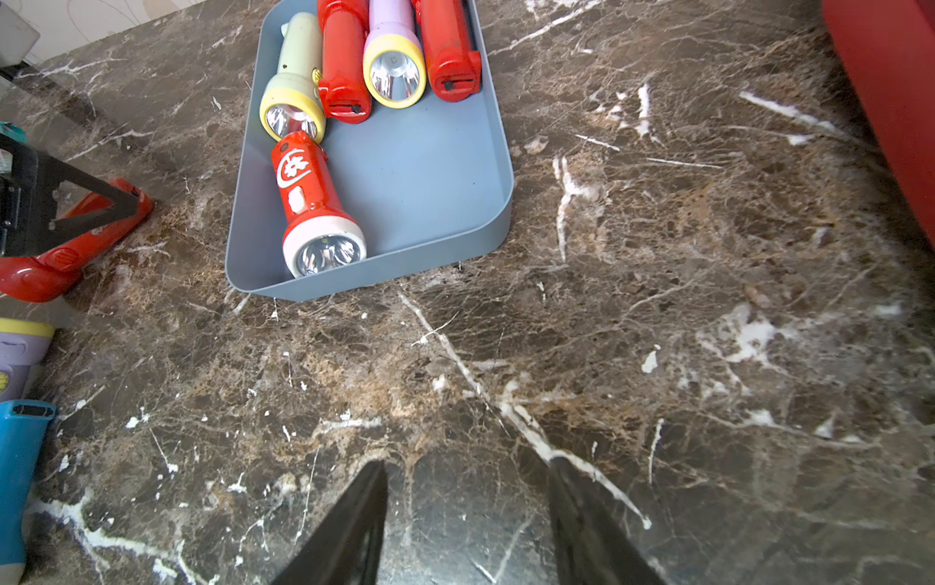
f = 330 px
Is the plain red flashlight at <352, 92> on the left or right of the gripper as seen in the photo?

Should be left.

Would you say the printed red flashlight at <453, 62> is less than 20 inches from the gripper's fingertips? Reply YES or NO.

YES

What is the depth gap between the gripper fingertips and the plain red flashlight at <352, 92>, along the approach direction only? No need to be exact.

Roughly 9 inches.

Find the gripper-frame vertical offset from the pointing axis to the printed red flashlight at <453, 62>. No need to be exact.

The gripper should go 5 inches up.

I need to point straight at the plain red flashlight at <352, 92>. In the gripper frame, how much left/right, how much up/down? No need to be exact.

Shift 3 inches left and 4 inches up.

